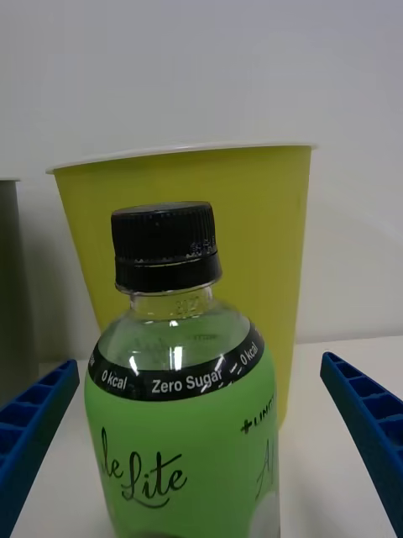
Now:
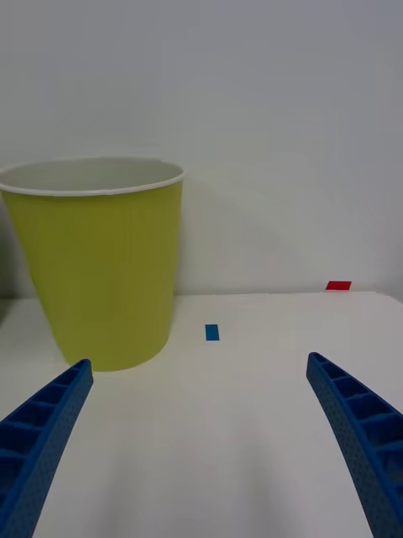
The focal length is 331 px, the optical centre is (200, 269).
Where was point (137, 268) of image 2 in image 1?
[259, 286]
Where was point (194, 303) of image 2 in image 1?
[303, 353]
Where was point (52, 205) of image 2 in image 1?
[138, 179]
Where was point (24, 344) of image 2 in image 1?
[81, 421]
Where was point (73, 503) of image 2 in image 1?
out of view
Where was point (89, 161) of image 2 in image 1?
hidden
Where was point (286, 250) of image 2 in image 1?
out of view
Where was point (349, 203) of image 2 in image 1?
out of view
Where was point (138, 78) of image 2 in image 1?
[223, 64]
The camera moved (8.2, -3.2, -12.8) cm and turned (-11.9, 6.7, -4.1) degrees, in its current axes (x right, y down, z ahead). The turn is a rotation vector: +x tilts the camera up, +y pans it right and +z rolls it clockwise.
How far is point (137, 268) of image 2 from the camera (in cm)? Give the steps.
Same point in image 1: (259, 286)
Lens distortion: small
Corrected for the turn = (259, 286) rotated by (11.9, -6.7, 4.1) degrees = (221, 220)
Parallax in x = 221 - 137 = 84 px
Pixels from centre = 221 - 200 = 21 px
Depth = (focal length · move right - pixels from centre · move ahead) / parallax = (331 · 8.2 - 21 · (-12.8)) / 84 = (2714.2 - (-268.8)) / 84 = 2983 / 84 = 35.5 cm
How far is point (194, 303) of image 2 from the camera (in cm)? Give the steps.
Same point in image 1: (303, 353)
Lens distortion: small
Corrected for the turn = (303, 353) rotated by (11.9, -6.7, 4.1) degrees = (256, 287)
Parallax in x = 256 - 194 = 62 px
Pixels from centre = 256 - 200 = 56 px
Depth = (focal length · move right - pixels from centre · move ahead) / parallax = (331 · 8.2 - 56 · (-12.8)) / 62 = (2714.2 - (-716.8)) / 62 = 3431 / 62 = 55.3 cm
